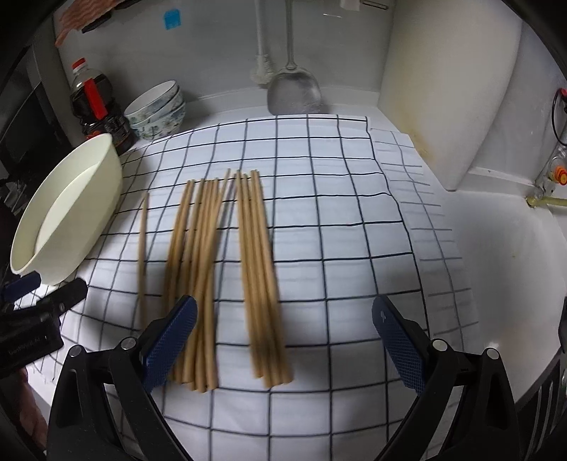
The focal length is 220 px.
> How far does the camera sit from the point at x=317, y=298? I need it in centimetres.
18.3 cm
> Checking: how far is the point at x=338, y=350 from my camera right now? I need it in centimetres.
15.7 cm
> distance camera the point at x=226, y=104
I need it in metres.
0.382 m
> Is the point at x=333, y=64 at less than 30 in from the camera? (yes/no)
yes
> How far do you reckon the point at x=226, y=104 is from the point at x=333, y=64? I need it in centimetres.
23.8 cm
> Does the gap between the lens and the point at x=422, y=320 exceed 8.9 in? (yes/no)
no
